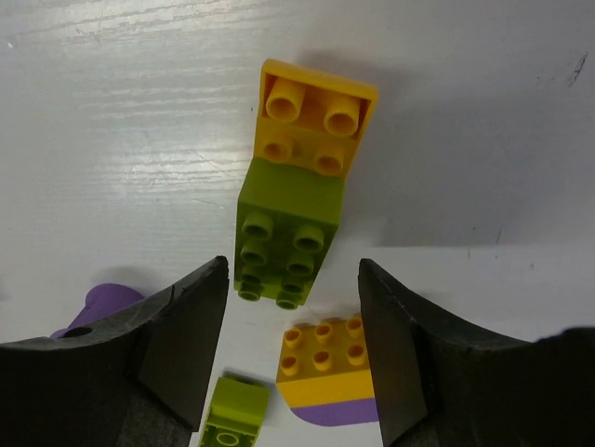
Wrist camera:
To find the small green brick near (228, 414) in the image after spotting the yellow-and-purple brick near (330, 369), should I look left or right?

left

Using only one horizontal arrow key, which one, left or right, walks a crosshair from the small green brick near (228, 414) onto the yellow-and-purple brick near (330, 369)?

right

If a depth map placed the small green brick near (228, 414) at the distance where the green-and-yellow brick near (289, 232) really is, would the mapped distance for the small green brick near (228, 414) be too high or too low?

too low

